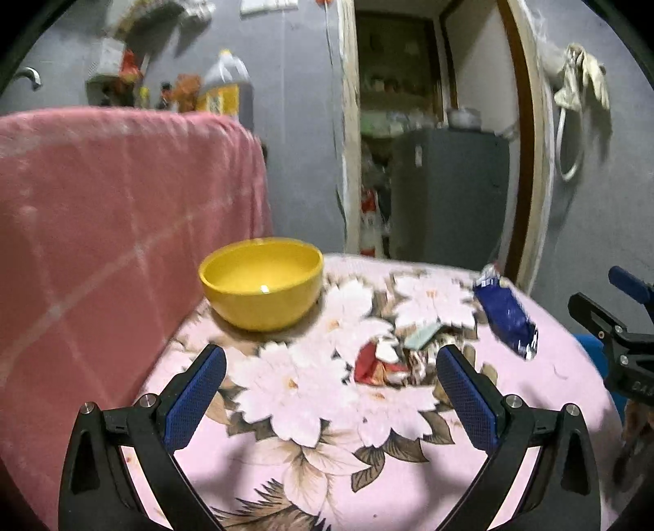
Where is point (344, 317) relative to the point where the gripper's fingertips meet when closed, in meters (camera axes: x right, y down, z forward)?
(0.018, 0.011, 0.141)

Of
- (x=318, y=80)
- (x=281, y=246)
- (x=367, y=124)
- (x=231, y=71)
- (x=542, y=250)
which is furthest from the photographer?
(x=367, y=124)

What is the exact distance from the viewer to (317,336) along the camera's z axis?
10.02 inches

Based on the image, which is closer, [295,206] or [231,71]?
[231,71]

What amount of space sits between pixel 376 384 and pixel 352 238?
0.563 metres

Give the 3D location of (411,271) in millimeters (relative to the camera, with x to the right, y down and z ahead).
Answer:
(113, -5, 329)

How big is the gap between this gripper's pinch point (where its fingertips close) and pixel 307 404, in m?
0.080

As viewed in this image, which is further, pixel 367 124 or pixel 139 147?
pixel 367 124

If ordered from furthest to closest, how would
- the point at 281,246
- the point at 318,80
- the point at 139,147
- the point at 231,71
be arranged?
1. the point at 318,80
2. the point at 231,71
3. the point at 281,246
4. the point at 139,147

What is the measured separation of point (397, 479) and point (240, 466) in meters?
0.098

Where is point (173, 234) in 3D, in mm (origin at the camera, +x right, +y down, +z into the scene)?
(-167, -45, 232)

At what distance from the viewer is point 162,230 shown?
210 millimetres

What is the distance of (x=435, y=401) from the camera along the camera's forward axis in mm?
172

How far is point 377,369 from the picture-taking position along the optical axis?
0.198 meters

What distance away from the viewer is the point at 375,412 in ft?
0.551

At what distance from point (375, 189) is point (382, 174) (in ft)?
0.389

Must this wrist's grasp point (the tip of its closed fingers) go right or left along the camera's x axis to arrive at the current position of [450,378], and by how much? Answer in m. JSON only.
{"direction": "right", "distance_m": 0.051}

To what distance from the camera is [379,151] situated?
1.469 meters

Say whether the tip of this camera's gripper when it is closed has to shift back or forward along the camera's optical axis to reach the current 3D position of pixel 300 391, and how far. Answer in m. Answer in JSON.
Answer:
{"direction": "forward", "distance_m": 0.057}

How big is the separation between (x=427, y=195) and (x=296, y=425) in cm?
105.5

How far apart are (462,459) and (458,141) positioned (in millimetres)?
1157

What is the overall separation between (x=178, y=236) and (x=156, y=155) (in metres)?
0.096

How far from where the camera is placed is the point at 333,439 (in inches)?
5.59

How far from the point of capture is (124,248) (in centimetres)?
15.6

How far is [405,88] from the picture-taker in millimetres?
1489

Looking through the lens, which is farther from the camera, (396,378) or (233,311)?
(233,311)

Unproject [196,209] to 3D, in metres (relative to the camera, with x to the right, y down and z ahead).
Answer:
(-0.165, -0.083, 0.276)
